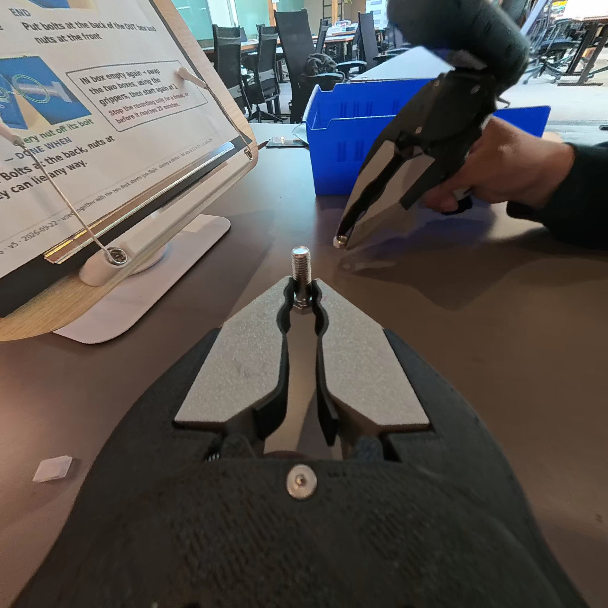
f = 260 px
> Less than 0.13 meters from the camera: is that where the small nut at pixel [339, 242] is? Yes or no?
no
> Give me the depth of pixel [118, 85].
Maybe 0.198 meters.
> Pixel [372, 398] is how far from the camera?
Approximately 0.070 meters.
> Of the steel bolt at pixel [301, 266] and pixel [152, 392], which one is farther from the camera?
Farther: the steel bolt at pixel [301, 266]
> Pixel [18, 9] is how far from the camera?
Maybe 0.157 meters.
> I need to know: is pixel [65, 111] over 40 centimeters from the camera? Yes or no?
no
